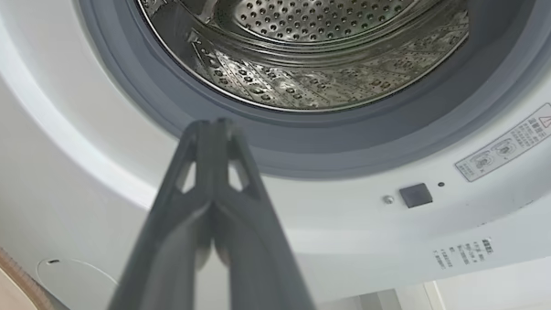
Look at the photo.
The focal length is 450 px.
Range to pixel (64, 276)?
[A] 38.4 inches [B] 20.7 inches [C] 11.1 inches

B

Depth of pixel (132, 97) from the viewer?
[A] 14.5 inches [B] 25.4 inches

A

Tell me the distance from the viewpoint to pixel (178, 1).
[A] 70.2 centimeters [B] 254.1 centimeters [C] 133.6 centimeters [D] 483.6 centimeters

A

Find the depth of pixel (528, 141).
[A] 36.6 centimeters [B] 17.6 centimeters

A

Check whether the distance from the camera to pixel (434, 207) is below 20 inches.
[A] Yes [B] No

A

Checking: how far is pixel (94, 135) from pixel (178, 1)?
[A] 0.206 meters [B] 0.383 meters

B

